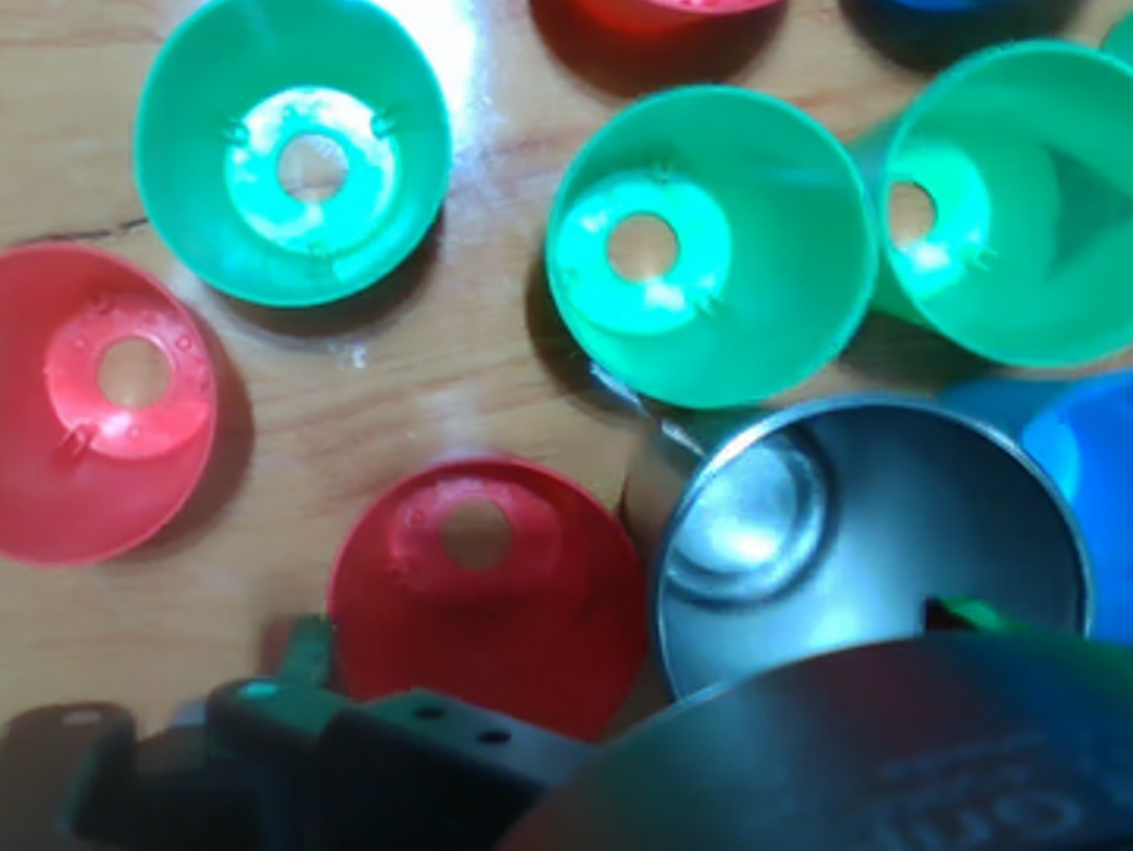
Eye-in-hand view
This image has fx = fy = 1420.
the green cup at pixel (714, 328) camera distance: 41.3 centimetres
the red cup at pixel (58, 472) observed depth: 40.0 centimetres
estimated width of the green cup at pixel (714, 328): 7.7 centimetres
